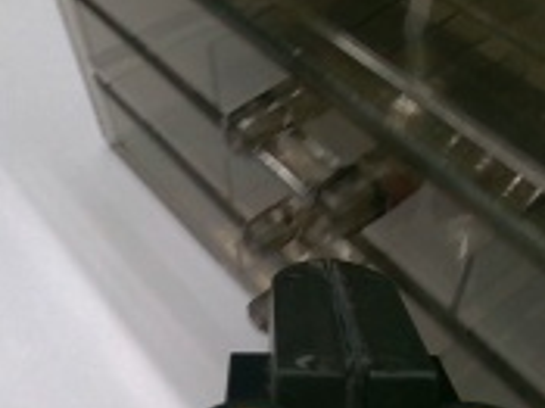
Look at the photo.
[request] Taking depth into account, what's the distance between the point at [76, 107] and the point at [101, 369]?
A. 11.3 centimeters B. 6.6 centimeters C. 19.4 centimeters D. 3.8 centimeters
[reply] A. 11.3 centimeters
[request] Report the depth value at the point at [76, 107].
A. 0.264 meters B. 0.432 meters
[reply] A. 0.264 meters
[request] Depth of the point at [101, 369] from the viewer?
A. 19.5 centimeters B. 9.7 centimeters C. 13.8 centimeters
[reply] A. 19.5 centimeters
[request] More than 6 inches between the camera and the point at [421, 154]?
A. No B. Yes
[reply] A. No
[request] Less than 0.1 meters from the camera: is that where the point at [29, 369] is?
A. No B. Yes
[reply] A. No
